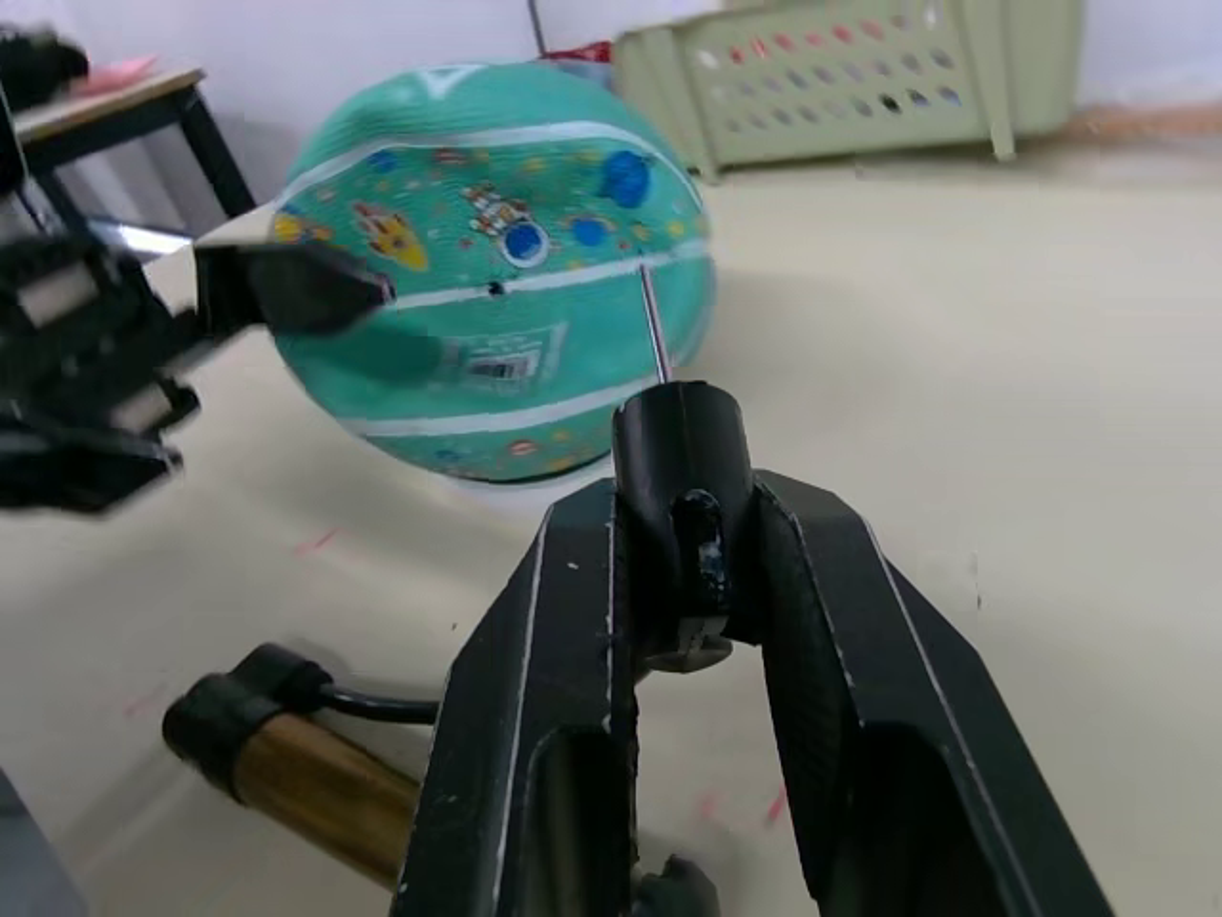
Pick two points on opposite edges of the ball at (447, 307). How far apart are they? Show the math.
Physical size ≈ 15.2 cm
Edges: (344, 425), (625, 107)
Size in pixels = √((625 − 344)² + (425 − 107)²) = 424 px
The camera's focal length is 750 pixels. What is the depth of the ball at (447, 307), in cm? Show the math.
Distance = focal length × physical size / size in pixels = 750 × 15.2 / 424 = 26.9 cm
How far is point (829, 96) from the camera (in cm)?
48.3
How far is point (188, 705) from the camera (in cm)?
24.2
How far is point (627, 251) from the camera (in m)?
0.262
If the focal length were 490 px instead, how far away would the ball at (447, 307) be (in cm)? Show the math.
Distance = focal length × physical size / size in pixels = 490 × 15.2 / 424 = 17.6 cm
